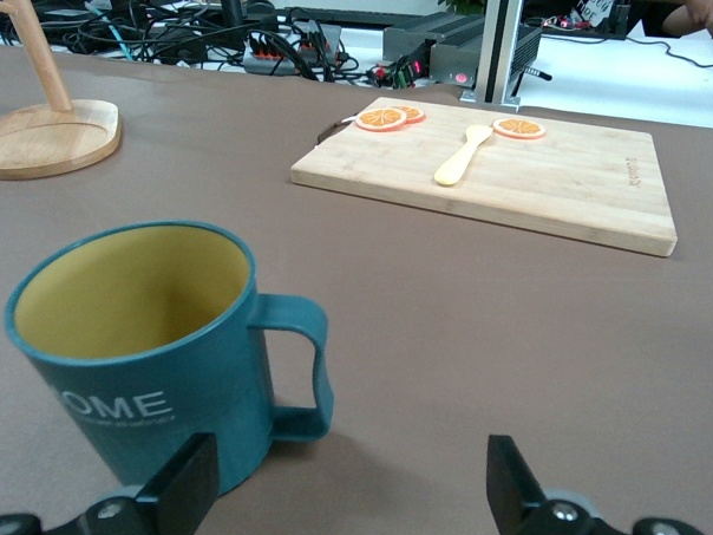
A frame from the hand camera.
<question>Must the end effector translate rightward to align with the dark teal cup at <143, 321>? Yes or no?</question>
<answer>no</answer>
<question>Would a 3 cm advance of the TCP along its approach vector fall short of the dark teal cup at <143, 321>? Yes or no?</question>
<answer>yes</answer>
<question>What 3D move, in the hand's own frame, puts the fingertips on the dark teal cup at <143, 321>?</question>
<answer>left 10.2 cm, then up 4.2 cm, then forward 5.5 cm</answer>
